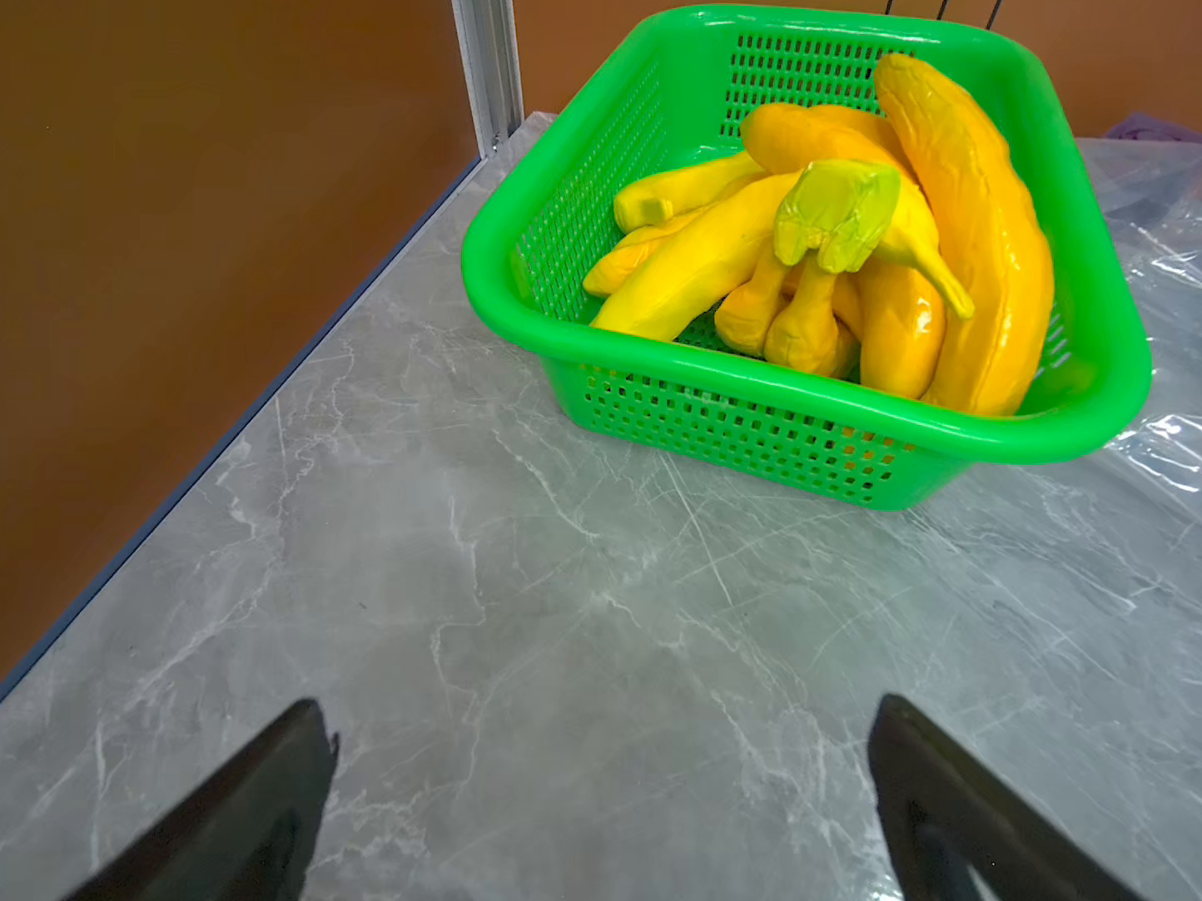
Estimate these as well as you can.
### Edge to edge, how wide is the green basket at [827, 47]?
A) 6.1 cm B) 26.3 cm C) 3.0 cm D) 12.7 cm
B)

